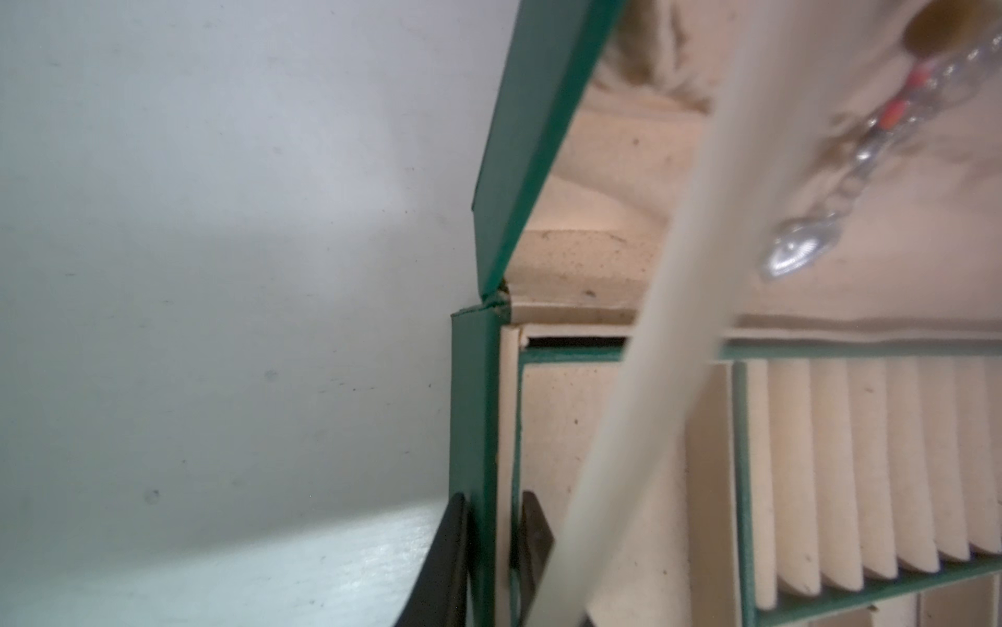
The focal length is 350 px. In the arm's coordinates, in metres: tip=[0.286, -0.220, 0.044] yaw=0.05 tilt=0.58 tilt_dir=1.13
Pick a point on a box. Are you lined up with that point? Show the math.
Box: at (815, 510)
Where the gripper would land: (465, 456)
Gap right in the picture ≈ 0.121 m
Gap up in the picture ≈ -0.018 m
Picture right, in the arm's axes = (cos(yaw), sin(yaw)) = (cos(0.05), sin(0.05)) = (0.999, 0.050)
Picture up, in the arm's axes = (-sin(yaw), cos(yaw)) = (-0.050, 0.999)
Move = gap right × picture right + gap up × picture up = 0.121 × (0.999, 0.050) + (-0.018) × (-0.050, 0.999) = (0.122, -0.012) m
Goal = tip + move = (0.286, -0.220) + (0.122, -0.012) = (0.408, -0.232) m
Length of the move = √(0.122² + (-0.012)²) = 0.123 m
Lined up (within 0.02 m)? 0.123 ≥ 0.02, so no
